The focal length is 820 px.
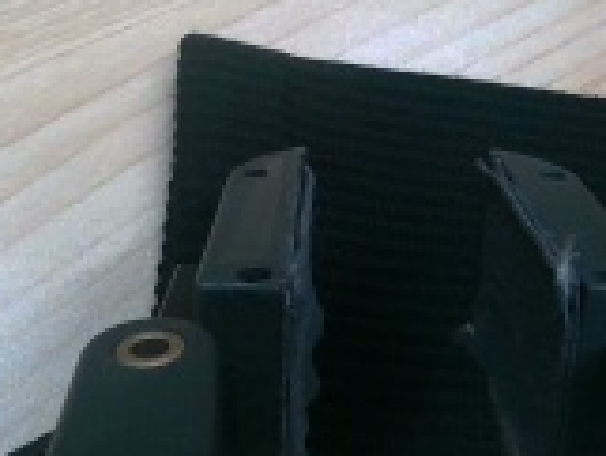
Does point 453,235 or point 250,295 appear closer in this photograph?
point 250,295

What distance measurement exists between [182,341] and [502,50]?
0.362ft

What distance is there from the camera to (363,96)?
0.472 ft

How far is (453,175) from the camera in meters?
0.139

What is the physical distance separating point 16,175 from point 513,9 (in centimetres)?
10.2

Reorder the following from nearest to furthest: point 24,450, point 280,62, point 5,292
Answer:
point 24,450
point 5,292
point 280,62

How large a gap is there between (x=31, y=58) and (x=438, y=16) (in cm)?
7.8

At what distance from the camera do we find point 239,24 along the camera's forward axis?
0.504 ft

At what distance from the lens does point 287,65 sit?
0.473ft

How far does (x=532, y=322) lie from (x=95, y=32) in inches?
3.95

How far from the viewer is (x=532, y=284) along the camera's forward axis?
0.081 m

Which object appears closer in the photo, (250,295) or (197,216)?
(250,295)

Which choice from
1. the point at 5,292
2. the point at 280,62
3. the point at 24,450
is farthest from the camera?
the point at 280,62

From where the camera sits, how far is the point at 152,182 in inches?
5.33

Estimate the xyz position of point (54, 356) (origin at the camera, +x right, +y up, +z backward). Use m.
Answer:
(-0.036, -0.018, -0.120)

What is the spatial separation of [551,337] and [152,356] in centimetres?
3.7

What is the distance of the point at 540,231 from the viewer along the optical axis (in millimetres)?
82

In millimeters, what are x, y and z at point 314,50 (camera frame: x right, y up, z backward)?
(2, 33, -153)

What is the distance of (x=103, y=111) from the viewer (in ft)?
0.460

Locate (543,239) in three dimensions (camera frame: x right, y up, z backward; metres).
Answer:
(0.024, -0.001, -0.081)

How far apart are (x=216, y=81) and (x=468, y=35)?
0.054 m

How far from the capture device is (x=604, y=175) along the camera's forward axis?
0.473 ft

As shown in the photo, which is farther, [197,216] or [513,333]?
[197,216]
